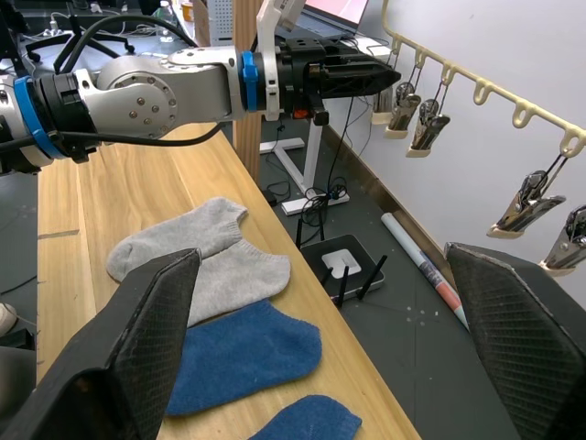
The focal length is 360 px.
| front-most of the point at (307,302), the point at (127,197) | The point at (307,302) |
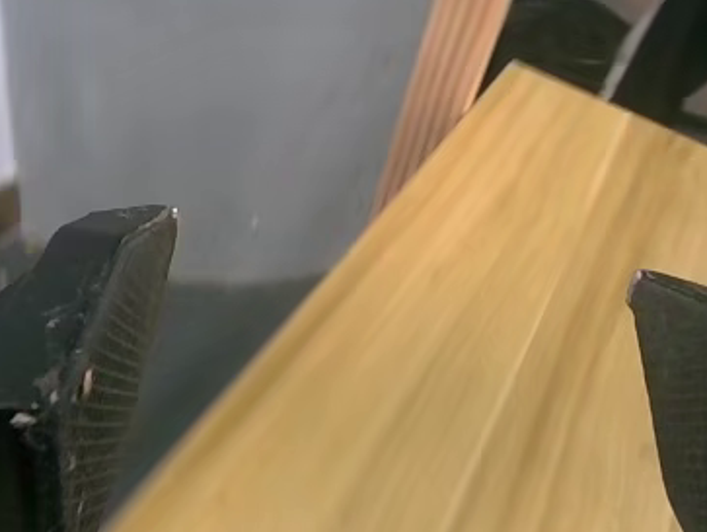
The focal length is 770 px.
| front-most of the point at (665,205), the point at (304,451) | The point at (304,451) |
